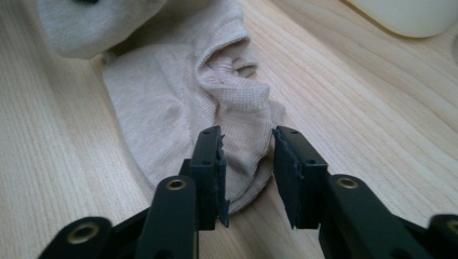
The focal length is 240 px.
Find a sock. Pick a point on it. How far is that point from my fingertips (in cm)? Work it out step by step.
Where the fingertips would meet: at (247, 143), depth ≈ 11.2 cm
Sock: at (178, 108), depth ≈ 11.1 cm
Forward = object depth − fingertip depth = 11.1 − 11.2 = -0.1 cm
Right of the fingertips ≈ -3.2 cm
Down from the fingertips ≈ -1.6 cm
Straight-line distance = √(forward² + right² + down²) = √((-0.1)² + (-3.2)² + (-1.6)²) = 3.6 cm
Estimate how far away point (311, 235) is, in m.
0.102
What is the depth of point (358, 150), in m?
0.119
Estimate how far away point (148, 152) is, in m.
0.101
